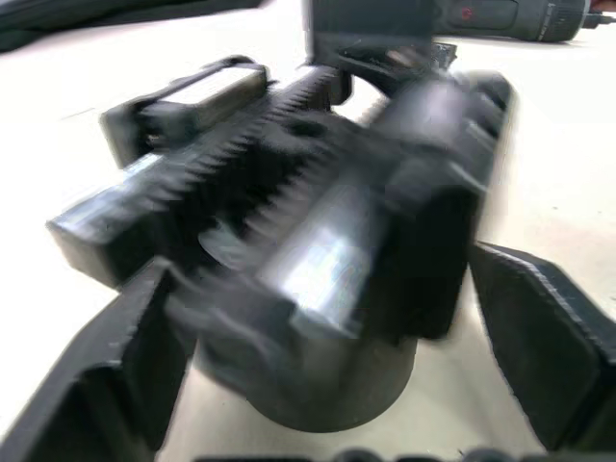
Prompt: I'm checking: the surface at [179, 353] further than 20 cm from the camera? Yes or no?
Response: No.

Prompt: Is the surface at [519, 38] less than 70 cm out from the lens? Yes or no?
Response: Yes.

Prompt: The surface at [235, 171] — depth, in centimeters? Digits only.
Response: 7.8

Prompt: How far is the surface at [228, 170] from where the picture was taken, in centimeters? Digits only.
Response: 7.7

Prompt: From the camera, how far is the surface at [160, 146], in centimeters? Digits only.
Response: 8.2

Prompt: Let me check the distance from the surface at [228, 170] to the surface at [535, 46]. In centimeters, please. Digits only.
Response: 34.4

